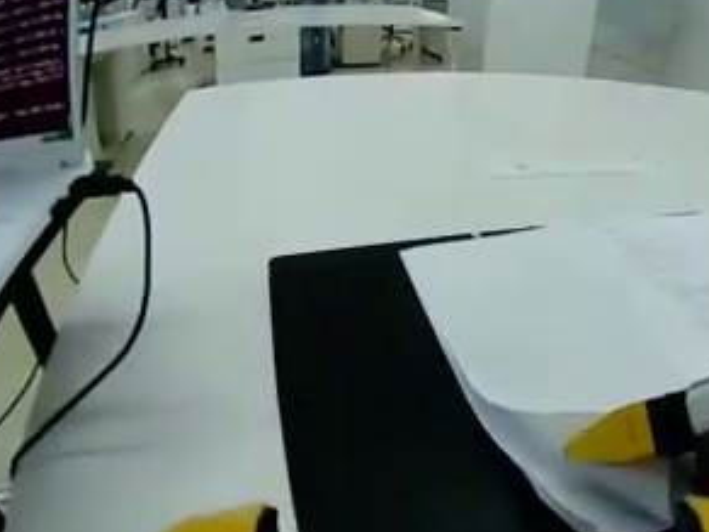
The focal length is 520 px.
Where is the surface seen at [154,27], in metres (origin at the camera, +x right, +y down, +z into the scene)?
(-1.162, -1.265, 2.445)

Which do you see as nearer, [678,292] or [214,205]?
[678,292]

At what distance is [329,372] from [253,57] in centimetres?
218.7

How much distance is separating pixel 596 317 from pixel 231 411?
26.1 centimetres

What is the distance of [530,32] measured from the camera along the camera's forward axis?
2.693 meters

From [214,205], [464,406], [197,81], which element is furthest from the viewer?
[197,81]

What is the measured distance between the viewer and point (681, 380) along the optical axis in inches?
10.87

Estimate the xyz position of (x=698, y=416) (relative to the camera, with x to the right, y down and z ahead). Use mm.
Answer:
(143, 66, 175)

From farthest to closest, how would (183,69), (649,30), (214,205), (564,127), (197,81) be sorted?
(183,69)
(197,81)
(649,30)
(564,127)
(214,205)

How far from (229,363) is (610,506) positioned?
248 millimetres

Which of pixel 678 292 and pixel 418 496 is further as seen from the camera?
pixel 678 292

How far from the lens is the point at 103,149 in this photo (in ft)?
9.686

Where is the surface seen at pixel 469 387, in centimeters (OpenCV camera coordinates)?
(6.9, 7.4, 30.0)

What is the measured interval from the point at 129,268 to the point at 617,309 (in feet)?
1.363

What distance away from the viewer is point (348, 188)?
555 millimetres

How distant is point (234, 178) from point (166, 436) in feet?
1.226

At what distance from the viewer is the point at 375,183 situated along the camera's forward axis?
1.851 feet

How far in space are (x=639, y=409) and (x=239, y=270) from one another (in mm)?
325

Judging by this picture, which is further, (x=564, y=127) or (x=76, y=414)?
(x=564, y=127)

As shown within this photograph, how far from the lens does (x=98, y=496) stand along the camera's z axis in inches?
9.56

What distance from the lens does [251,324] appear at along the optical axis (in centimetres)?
36.6

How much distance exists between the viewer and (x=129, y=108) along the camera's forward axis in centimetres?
327.8

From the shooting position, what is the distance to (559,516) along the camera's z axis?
0.717 feet
